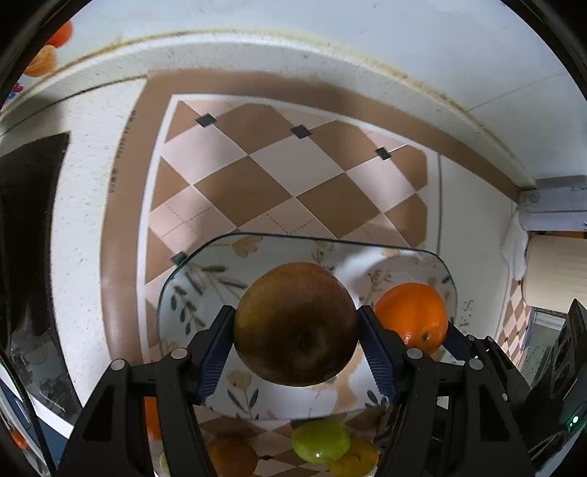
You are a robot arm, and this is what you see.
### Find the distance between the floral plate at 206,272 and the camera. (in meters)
About 0.149 meters from the camera.

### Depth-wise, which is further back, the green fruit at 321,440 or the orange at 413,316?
It's the green fruit.

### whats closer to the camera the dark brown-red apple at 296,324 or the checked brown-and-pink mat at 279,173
That's the dark brown-red apple.

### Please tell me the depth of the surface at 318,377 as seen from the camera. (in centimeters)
Close to 9.8 centimeters.

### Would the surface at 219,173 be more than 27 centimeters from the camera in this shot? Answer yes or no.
No

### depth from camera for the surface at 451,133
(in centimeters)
I'd say 20.4 centimeters.

